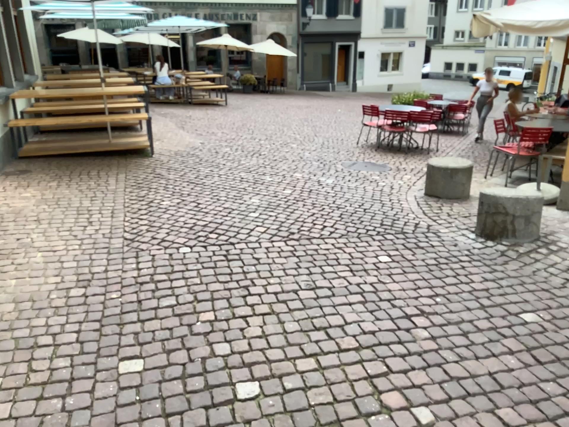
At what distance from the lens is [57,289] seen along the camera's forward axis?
2979 millimetres

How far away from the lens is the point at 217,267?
10.9ft

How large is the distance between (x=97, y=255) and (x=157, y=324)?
1.14 meters

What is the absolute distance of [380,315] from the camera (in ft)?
8.97

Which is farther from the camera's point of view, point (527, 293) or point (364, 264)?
point (364, 264)

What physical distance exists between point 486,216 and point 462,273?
0.88m

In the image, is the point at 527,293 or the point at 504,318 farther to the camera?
the point at 527,293

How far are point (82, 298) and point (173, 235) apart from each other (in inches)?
43.7

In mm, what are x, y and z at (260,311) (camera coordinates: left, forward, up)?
(116, 2752, -573)

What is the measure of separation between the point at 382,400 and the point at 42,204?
3.83m

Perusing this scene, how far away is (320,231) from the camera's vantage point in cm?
410

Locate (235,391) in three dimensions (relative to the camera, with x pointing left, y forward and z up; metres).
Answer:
(0.20, 2.10, -0.79)

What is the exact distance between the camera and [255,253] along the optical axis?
140 inches

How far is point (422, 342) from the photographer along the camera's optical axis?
2.48 metres

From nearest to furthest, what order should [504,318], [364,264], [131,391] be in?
[131,391]
[504,318]
[364,264]

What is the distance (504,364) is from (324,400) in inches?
37.4

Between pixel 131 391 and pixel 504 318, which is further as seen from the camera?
pixel 504 318

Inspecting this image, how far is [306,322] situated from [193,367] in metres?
0.70

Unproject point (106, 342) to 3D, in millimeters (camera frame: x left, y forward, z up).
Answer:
(902, 2443, -671)

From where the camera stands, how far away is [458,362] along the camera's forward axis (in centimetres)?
232

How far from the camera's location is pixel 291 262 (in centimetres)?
343

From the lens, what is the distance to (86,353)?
92.7 inches

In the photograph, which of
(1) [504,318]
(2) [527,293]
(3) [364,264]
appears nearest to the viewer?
(1) [504,318]
